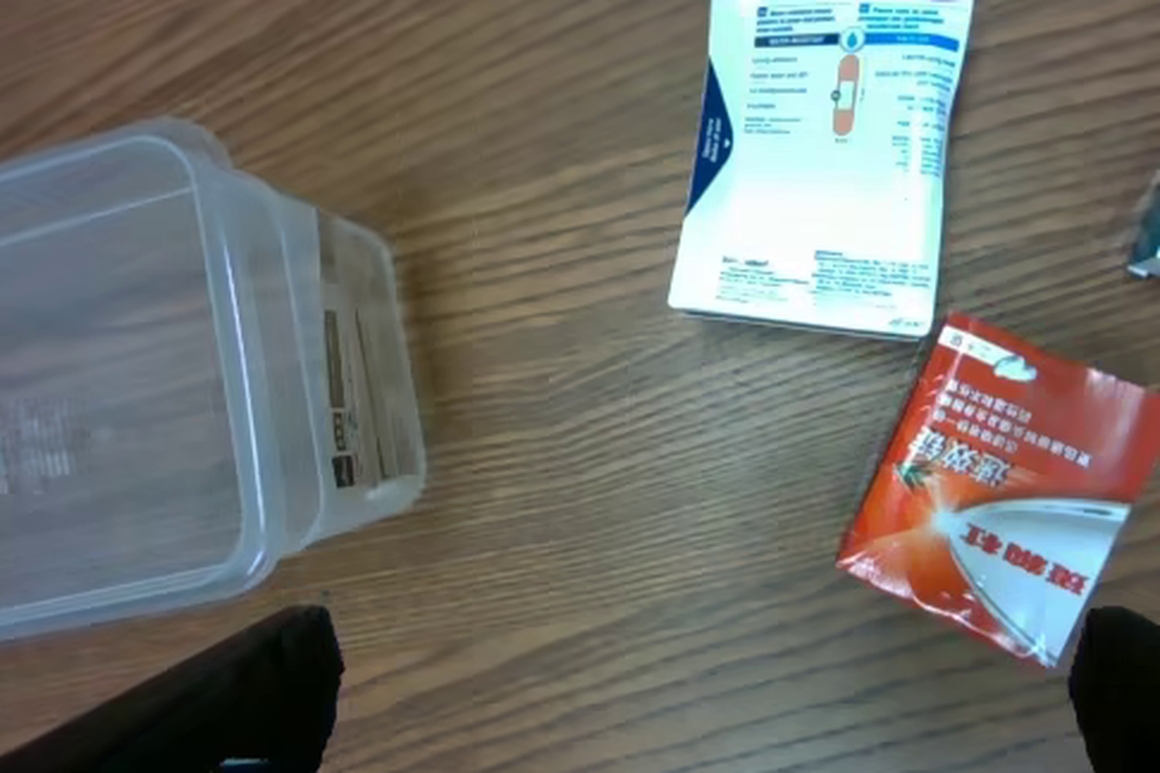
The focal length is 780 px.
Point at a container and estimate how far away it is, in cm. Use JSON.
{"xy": [180, 416], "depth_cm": 32.8}
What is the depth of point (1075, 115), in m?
0.256
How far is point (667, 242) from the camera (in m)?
0.286
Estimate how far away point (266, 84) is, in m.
0.324
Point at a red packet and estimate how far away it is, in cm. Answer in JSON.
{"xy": [1027, 440], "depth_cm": 22.9}
